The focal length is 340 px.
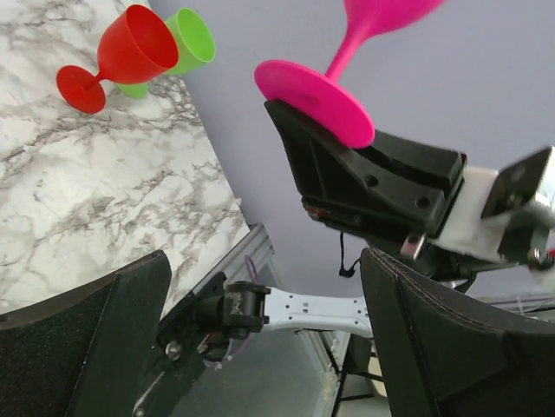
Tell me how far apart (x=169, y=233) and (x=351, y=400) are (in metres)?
2.53

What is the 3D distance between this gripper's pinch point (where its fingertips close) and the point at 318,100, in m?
0.09

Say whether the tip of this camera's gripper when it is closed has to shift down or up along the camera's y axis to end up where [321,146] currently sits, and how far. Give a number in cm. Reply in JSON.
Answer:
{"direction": "up", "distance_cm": 5.9}

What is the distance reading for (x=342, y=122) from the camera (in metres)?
0.18

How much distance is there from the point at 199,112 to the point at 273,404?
684 millimetres

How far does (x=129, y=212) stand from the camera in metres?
0.55

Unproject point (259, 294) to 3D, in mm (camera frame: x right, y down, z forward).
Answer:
(-34, 129, 545)

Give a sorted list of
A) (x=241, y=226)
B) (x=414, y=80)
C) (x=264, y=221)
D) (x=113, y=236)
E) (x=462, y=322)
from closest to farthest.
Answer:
(x=462, y=322), (x=113, y=236), (x=414, y=80), (x=241, y=226), (x=264, y=221)

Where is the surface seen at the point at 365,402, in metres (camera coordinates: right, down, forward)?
(0.635, 1.418, 2.526)

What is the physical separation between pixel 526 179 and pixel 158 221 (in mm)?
537

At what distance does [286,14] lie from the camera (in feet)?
2.11

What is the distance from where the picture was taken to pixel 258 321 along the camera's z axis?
1.716ft

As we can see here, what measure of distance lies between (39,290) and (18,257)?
0.05 metres

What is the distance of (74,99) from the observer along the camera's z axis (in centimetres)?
49.8

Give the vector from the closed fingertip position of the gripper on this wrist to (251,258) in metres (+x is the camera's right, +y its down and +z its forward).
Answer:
(-0.062, 0.090, 0.666)

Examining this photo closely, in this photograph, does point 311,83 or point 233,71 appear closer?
point 311,83

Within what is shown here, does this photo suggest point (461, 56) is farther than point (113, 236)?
Yes

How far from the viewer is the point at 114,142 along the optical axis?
1.796ft

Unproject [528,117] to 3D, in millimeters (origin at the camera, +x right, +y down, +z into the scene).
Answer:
(416, -160, 565)

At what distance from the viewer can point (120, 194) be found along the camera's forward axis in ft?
1.76

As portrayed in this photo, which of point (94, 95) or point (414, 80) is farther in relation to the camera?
point (414, 80)

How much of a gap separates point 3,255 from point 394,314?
1.482 feet

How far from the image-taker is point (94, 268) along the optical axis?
0.48m

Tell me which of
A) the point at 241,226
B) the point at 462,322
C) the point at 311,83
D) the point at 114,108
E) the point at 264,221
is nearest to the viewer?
the point at 462,322

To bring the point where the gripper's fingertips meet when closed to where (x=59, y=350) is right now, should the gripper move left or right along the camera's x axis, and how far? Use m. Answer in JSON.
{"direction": "left", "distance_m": 0.041}

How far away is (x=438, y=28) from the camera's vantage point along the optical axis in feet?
1.83

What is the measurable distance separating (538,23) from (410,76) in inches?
7.41
